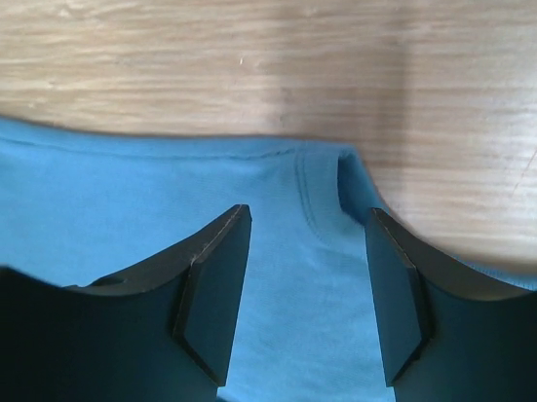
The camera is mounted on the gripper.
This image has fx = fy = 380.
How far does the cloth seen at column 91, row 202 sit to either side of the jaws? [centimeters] 13 centimeters to the left
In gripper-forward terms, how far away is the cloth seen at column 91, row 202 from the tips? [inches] 2 inches
